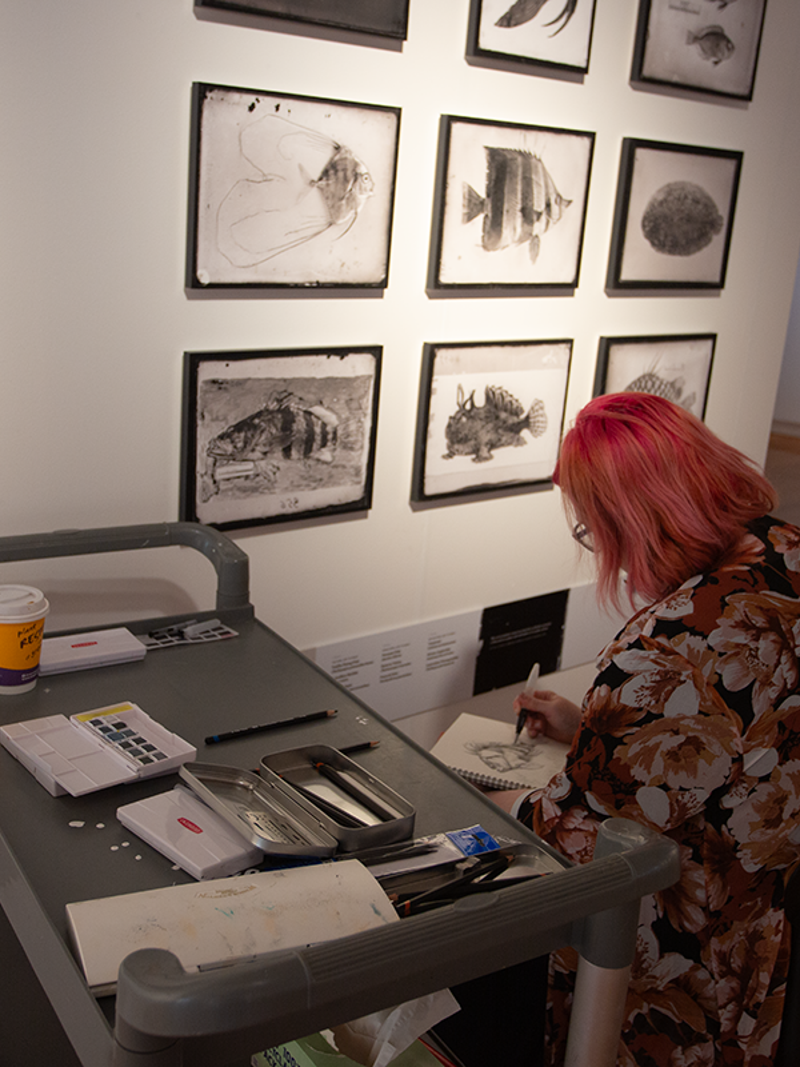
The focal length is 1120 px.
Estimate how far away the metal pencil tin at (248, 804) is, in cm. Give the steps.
Edges: (192, 761), (313, 857)
Real size ~ 18.8 cm
Size in pixels = sqrt((313 - 192)**2 + (857 - 761)**2) = 154 px
Distance from the camera = focal length * real size / size in pixels = 1120 * 18.8 / 154 = 136.7 cm
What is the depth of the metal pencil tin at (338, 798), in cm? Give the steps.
Edges: (260, 760), (414, 830)
Real size ~ 22.0 cm
Size in pixels = sqrt((414 - 260)**2 + (830 - 760)**2) = 169 px
Distance from the camera = focal length * real size / size in pixels = 1120 * 22.0 / 169 = 145.8 cm
